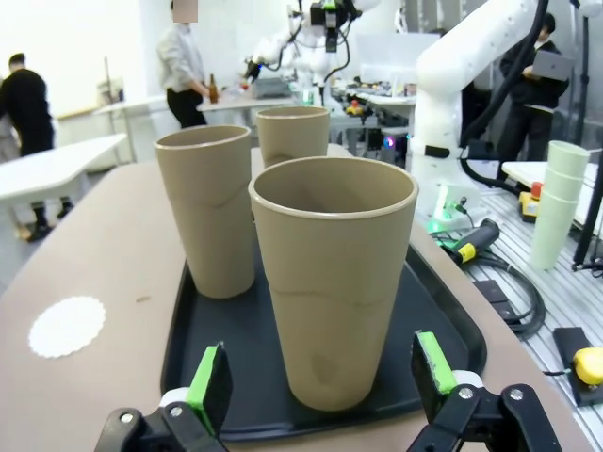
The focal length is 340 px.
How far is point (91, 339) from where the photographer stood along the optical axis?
283mm

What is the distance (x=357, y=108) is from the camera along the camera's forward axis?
2.074 m

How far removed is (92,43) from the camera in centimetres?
355.9

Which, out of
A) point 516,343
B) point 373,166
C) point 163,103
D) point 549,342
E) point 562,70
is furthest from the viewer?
point 163,103

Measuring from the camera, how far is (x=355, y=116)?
2059 millimetres

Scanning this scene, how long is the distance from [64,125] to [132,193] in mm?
3892

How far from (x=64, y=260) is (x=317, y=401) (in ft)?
1.344

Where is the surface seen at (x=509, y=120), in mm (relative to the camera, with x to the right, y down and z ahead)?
(1685, -904, 2329)

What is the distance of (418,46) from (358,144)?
0.790 m

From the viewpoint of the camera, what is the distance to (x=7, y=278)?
5.531ft

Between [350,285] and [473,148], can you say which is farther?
[473,148]

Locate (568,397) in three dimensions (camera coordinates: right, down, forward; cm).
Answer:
(35.8, 22.3, 31.8)

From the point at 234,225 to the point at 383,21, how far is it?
5342 mm

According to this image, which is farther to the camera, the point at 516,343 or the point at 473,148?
the point at 473,148

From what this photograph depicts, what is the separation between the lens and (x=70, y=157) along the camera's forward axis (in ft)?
3.444

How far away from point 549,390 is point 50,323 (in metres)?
0.486

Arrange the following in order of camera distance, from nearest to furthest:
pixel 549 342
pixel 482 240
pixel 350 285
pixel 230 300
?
1. pixel 350 285
2. pixel 230 300
3. pixel 549 342
4. pixel 482 240

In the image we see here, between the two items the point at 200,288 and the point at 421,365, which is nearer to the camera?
the point at 421,365

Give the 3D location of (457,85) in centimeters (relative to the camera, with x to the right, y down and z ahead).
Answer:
(30.9, -29.0, 58.9)

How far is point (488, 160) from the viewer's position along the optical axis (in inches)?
81.03

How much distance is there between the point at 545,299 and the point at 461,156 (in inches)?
14.16

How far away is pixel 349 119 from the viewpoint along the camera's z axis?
2.034 metres

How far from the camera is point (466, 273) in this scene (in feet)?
1.944
